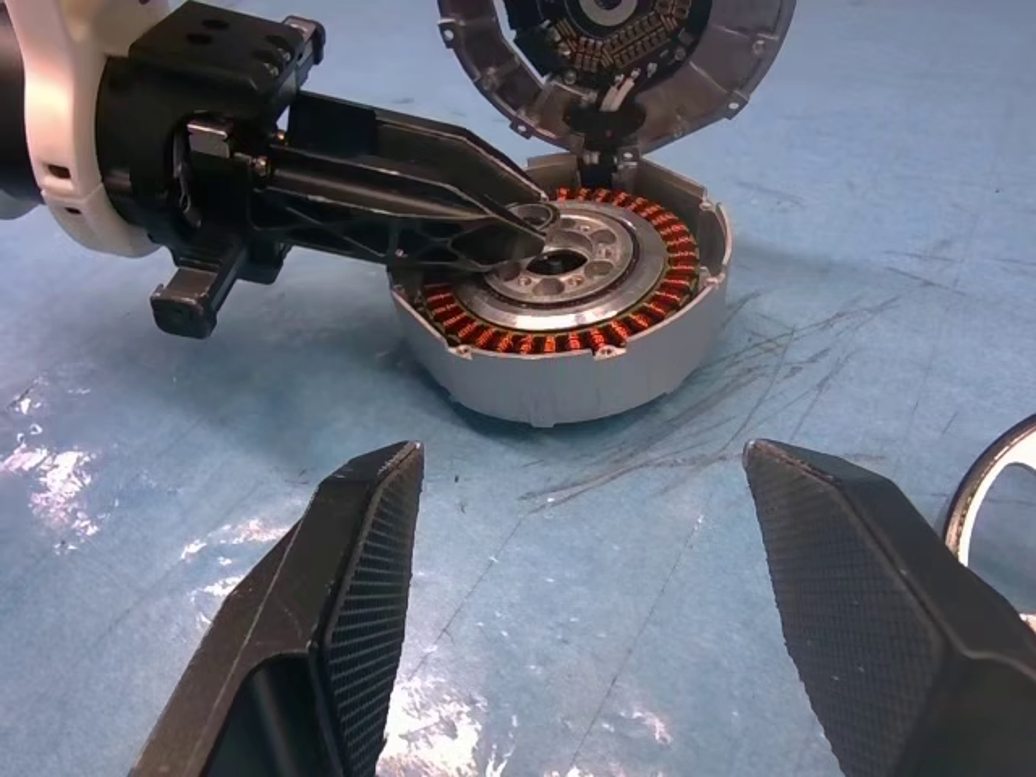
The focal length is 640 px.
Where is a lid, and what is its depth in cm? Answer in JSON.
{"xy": [599, 73], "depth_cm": 18.8}
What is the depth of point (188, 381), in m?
0.210
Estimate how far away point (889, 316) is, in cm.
19.4
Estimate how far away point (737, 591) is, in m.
0.144
